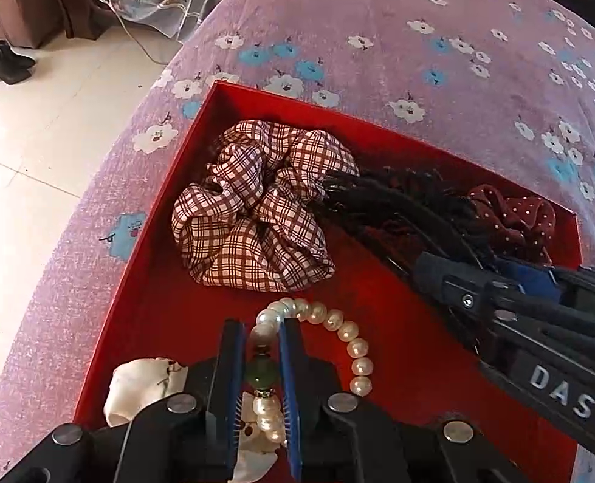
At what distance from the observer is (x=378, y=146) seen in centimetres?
18.7

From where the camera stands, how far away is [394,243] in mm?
169

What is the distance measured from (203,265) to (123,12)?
1.344 metres

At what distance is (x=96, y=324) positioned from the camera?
0.500 feet

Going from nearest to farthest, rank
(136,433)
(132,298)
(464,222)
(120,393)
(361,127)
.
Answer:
1. (136,433)
2. (120,393)
3. (132,298)
4. (464,222)
5. (361,127)

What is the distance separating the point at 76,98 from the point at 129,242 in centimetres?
133.1

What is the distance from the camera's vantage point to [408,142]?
18.1 centimetres

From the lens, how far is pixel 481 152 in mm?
243

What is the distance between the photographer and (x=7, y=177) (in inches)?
38.79

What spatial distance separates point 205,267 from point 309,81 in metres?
0.154

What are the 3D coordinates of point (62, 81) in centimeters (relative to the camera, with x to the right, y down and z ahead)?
(-91.8, -63.7, 117.1)

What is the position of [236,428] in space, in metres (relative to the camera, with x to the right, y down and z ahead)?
(-0.013, 0.042, 0.076)

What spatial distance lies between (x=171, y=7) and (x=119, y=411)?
1.276 meters

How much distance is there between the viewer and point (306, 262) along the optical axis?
15.6cm

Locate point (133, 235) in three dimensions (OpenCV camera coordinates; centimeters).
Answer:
(-8.1, -0.3, 17.4)

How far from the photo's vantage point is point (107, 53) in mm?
1253

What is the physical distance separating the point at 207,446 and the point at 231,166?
0.115m

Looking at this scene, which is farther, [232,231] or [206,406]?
[232,231]

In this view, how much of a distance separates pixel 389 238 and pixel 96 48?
162.3 cm

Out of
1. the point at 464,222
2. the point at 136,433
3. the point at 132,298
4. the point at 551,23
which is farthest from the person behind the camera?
the point at 551,23

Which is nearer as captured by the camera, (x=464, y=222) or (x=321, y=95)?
(x=464, y=222)

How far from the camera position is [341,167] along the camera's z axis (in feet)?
0.573

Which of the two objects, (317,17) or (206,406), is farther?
(317,17)
